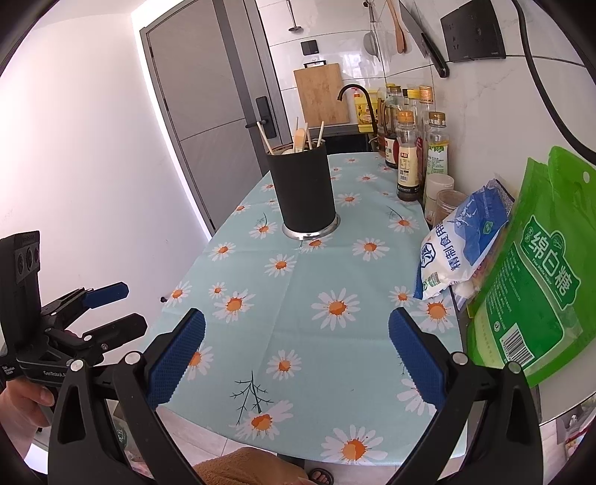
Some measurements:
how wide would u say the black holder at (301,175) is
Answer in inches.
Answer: 3.9 in
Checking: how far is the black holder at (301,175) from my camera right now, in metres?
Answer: 0.360 m
